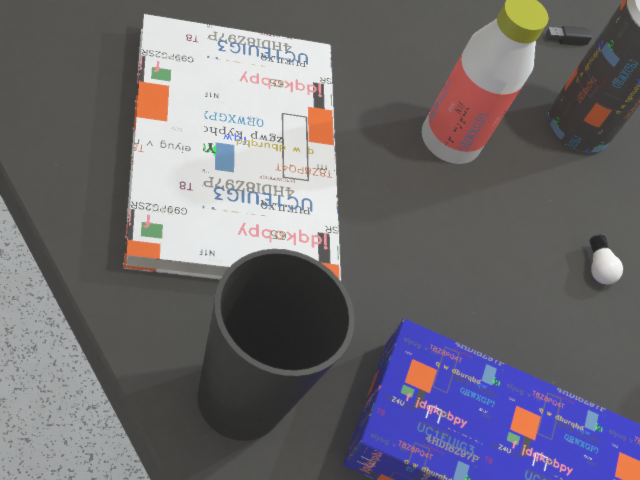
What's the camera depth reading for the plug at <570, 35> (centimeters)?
About 92.4 centimeters.
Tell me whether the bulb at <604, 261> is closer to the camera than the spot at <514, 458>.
Nope.
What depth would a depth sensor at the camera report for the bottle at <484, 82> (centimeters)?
About 76.4 centimeters.
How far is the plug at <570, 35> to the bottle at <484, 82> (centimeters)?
About 19.4 centimeters.
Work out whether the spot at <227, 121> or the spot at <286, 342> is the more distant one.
The spot at <227, 121>.
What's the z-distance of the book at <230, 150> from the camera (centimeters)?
About 76.6 centimeters.
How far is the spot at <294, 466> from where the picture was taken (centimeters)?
About 67.6 centimeters.
